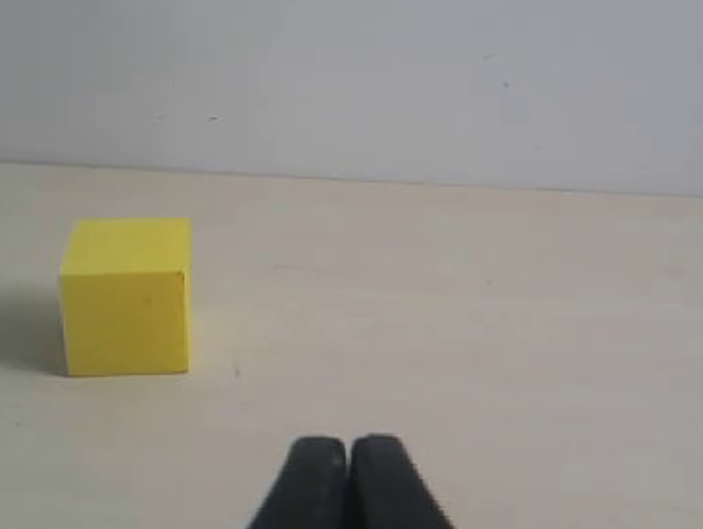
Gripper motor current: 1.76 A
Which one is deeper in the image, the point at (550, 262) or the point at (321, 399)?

the point at (550, 262)

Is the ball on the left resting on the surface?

It's a cube, not a ball.

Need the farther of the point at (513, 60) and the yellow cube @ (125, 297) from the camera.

the point at (513, 60)

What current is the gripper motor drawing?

1.76 A

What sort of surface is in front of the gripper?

A flat, pale beige surface

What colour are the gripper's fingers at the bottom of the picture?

The gripper's fingers are black.

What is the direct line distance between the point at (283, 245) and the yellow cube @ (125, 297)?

approximately 15.9 cm

